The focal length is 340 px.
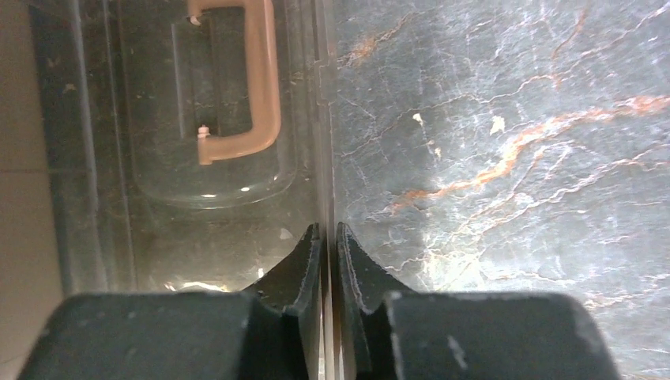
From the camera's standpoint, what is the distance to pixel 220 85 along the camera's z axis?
236 millimetres

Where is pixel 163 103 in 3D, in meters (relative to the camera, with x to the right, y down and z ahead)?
(-0.122, -0.063, 0.243)

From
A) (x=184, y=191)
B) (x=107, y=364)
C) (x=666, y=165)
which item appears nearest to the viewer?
(x=107, y=364)

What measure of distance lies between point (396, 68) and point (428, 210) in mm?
92

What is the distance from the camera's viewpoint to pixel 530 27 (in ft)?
0.647

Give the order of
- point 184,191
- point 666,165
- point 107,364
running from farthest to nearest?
point 184,191 > point 666,165 > point 107,364

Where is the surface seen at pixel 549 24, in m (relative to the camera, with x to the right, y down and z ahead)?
(0.125, -0.097, 0.195)

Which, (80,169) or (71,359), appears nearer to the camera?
(71,359)

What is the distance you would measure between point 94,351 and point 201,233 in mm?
231

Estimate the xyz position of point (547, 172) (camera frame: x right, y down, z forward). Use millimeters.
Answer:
(126, -11, 200)

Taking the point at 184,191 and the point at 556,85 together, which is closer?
the point at 556,85

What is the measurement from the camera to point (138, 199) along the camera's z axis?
256mm

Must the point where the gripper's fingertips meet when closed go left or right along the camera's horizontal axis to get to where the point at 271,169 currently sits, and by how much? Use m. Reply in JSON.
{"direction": "left", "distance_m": 0.041}

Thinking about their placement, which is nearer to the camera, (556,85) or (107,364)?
(107,364)

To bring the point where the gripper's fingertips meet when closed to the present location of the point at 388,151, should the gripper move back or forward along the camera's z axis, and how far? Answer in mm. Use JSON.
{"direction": "forward", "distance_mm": 68}

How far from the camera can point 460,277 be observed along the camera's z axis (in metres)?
0.214

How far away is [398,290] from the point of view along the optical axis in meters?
0.083

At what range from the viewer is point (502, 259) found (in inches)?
8.19

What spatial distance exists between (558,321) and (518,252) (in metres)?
0.198

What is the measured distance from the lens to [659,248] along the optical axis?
7.52 inches

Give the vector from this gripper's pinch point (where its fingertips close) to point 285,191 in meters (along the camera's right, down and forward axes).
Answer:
(-0.031, -0.017, 0.084)

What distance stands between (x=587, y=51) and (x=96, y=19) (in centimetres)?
32.8

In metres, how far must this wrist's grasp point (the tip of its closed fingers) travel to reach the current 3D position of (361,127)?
0.094

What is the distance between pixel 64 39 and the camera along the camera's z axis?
255 mm

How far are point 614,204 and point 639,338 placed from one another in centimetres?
7.9

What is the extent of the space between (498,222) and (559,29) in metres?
0.116

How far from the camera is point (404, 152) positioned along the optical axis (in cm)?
21.6
